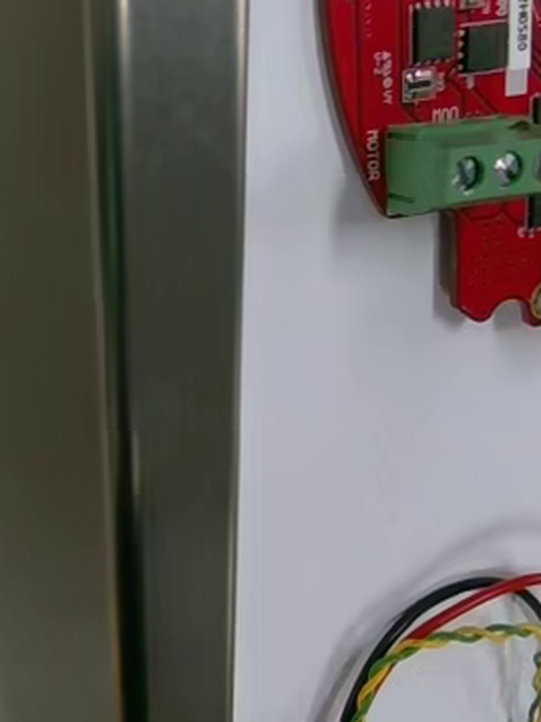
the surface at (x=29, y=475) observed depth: 0.102 m.
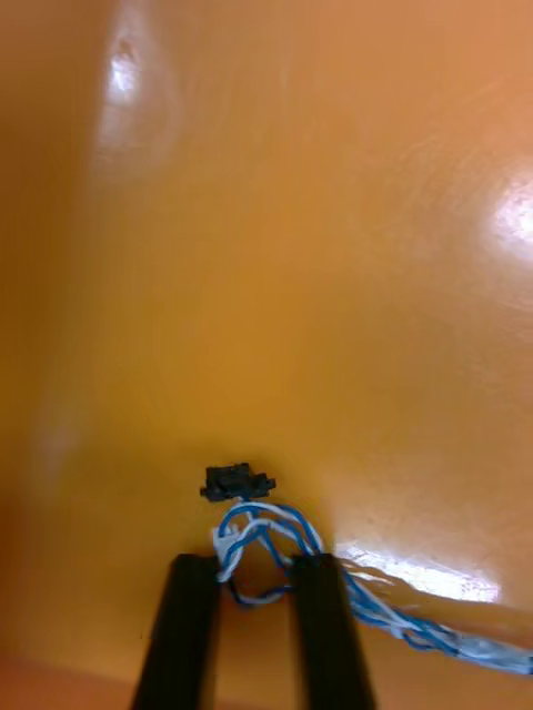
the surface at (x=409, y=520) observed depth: 0.102 m.
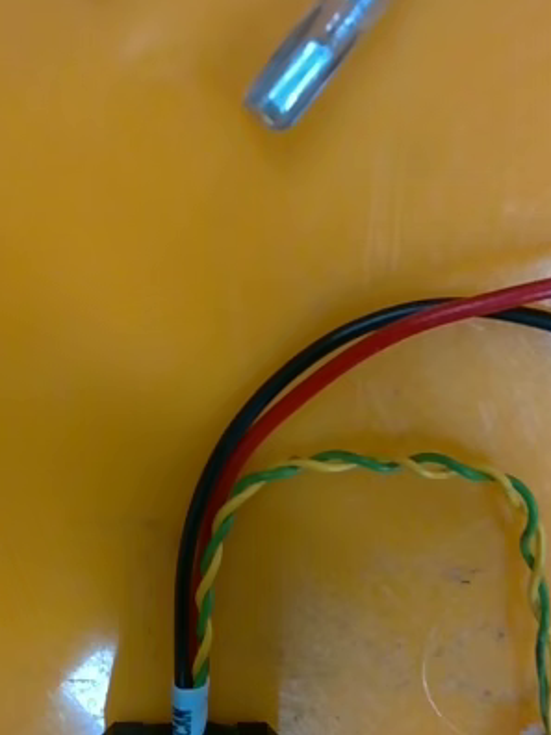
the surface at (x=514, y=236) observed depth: 0.077 m.
